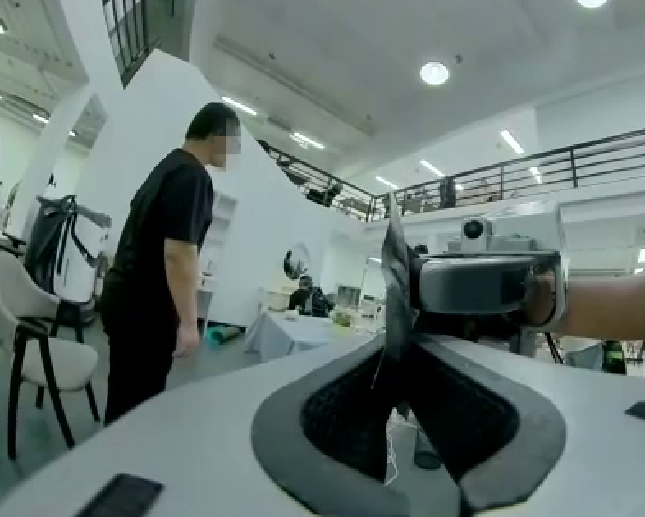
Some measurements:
> How far does the spot at pixel (x=296, y=143) lie from the point of view of this shot in meters?
around 10.10 m
> What's the distance to the spot at pixel (x=201, y=368) from the camera position in meters?
around 2.83 m
> Which one is less deep in the scene, the spot at pixel (x=379, y=71) or the spot at pixel (x=614, y=141)?
the spot at pixel (x=614, y=141)
> Which object lies further away from the lens, the spot at pixel (x=182, y=125) or the spot at pixel (x=227, y=77)?
the spot at pixel (x=227, y=77)
> Let me know the depth of the spot at pixel (x=401, y=20). Measure in meters.
around 3.86 m
> Distance, the spot at pixel (x=296, y=143) to the spot at pixel (x=201, y=368) in meters?
around 9.46 m
